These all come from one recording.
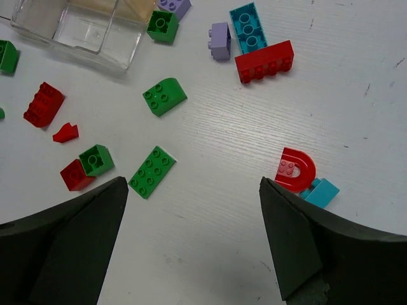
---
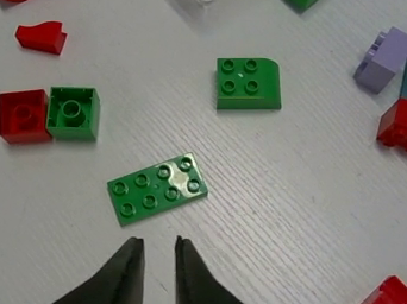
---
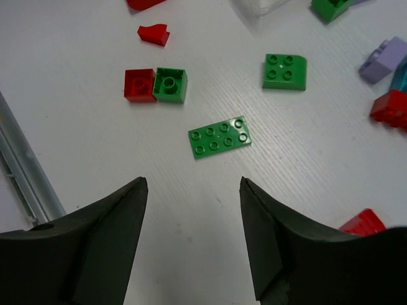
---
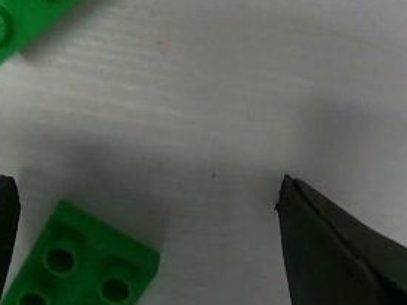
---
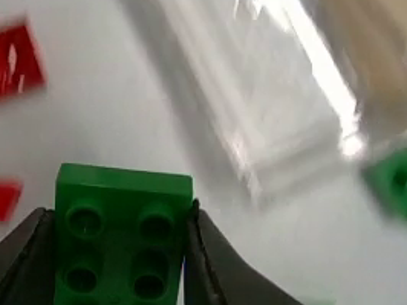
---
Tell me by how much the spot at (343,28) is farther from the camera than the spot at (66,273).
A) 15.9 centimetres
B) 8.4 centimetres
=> A
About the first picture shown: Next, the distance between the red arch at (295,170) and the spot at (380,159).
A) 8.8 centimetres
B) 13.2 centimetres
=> A
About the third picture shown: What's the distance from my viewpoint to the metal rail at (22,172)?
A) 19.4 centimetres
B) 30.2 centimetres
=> B
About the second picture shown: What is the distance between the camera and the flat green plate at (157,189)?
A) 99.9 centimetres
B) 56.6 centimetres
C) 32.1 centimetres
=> C
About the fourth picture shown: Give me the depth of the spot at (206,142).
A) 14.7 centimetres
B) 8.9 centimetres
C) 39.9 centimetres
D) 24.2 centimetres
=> A
